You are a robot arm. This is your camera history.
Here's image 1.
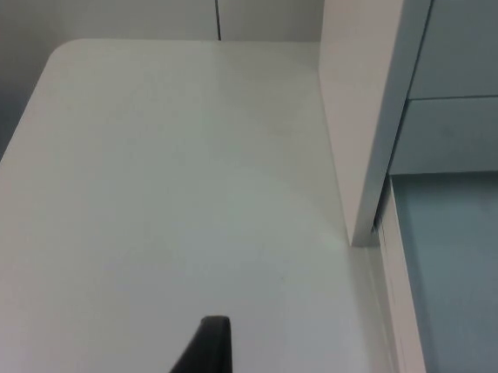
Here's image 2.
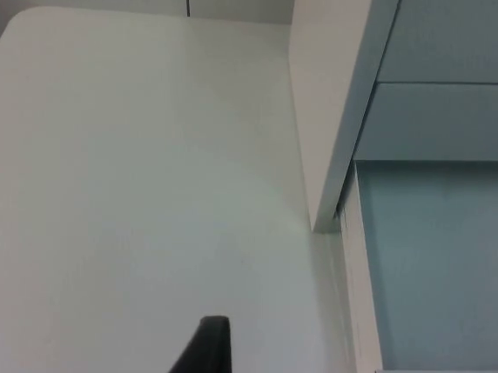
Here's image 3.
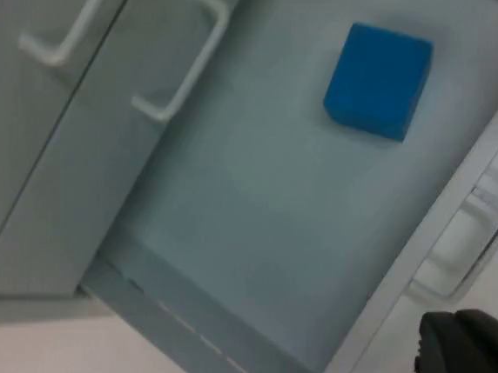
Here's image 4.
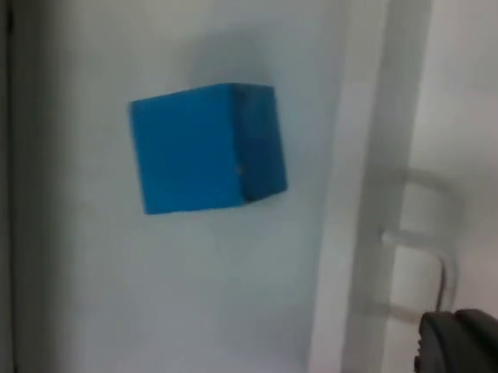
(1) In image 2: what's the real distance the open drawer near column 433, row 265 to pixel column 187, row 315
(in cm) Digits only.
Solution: 21.1
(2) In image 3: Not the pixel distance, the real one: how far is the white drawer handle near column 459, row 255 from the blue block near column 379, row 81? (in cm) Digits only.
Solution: 11.9
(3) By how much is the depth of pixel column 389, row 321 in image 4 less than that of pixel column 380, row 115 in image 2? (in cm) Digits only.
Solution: 12.7
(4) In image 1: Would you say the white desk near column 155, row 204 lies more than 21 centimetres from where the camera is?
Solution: yes
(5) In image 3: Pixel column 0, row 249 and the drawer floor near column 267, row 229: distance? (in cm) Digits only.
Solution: 18.2
